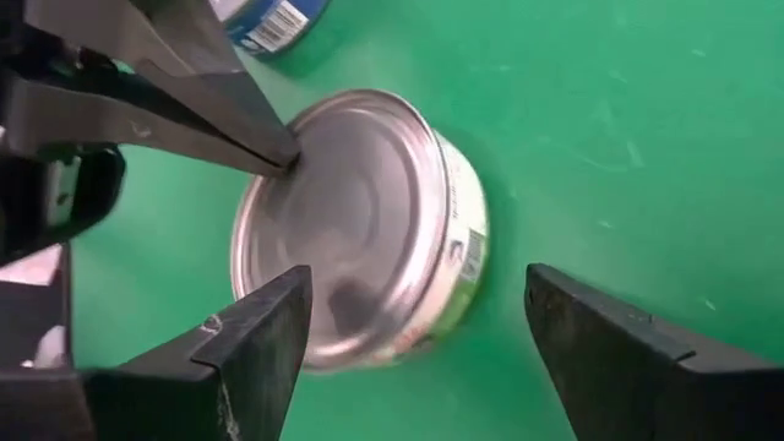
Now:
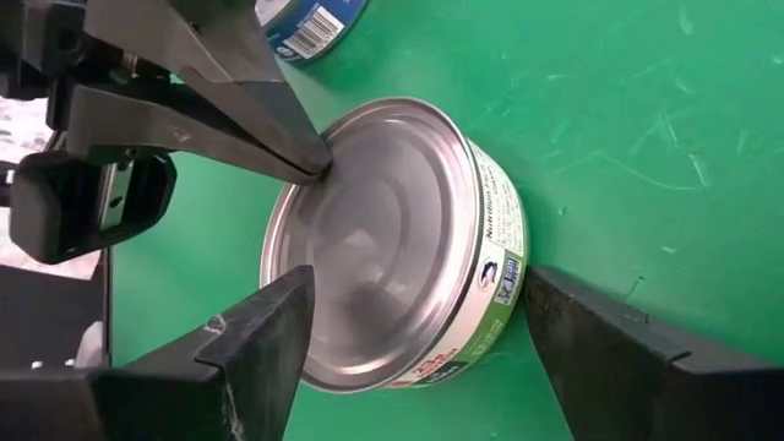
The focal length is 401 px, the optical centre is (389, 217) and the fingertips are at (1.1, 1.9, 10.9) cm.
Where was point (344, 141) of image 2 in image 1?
[311, 132]
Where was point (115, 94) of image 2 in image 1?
[65, 89]
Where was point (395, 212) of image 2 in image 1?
[365, 201]
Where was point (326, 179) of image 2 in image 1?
[293, 171]
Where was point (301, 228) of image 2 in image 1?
[270, 223]
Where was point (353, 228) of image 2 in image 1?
[322, 220]
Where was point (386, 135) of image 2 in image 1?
[353, 125]
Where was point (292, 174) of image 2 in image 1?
[260, 166]
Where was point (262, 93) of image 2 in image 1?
[225, 85]
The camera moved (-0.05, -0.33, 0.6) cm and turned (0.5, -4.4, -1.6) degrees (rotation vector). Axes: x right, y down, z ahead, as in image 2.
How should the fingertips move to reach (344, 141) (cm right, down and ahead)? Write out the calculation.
Same point in image 1: (311, 132)
Lens distortion: small
Without the rotation = (311, 132) rotated by (-0.5, 4.4, 1.6) degrees = (345, 135)
Shift in y = 135 - 141 = -6 px, too small to triangulate
Estimated depth ~ 13.8 cm
Right of the camera = (x - centre x) * depth / focal length = (344 - 389) * 13.8 / 401 = -1.5 cm
Down from the camera = (y - centre y) * depth / focal length = (141 - 217) * 13.8 / 401 = -2.6 cm
From the fingertips = (right, down, depth) - fingertips = (-1.5, -2.6, 13.8) - (1.1, 1.9, 10.9) = (-2.6, -4.5, 2.9) cm
Between the fingers? no
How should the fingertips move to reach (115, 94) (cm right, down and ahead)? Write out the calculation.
Same point in image 1: (65, 89)
Lens distortion: small
Without the rotation = (65, 89) rotated by (-0.5, 4.4, 1.6) degrees = (117, 92)
Shift in x = 117 - 115 = 2 px, too small to triangulate
Estimated depth ~ 13.4 cm
Right of the camera ~ -9.3 cm
Down from the camera ~ -4.2 cm
From the fingertips = (right, down, depth) - fingertips = (-9.3, -4.2, 13.4) - (1.1, 1.9, 10.9) = (-10.4, -6.1, 2.5) cm
Between the fingers? no
